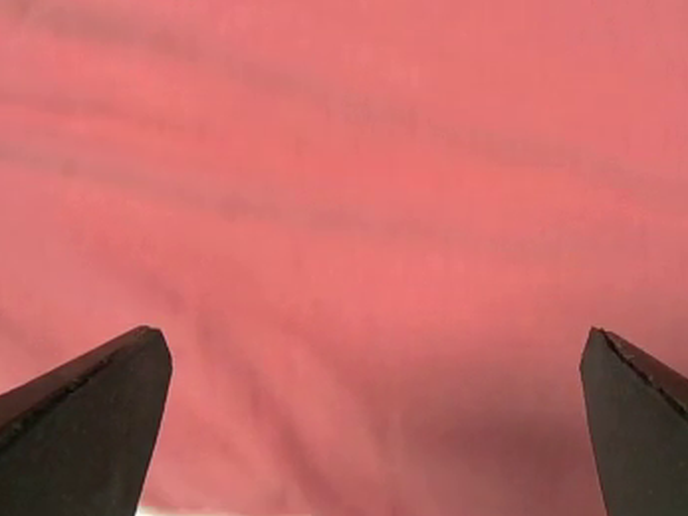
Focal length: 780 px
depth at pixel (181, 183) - 30.9 cm.
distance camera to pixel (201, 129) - 30.4 cm.
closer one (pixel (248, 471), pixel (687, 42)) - Pixel (687, 42).
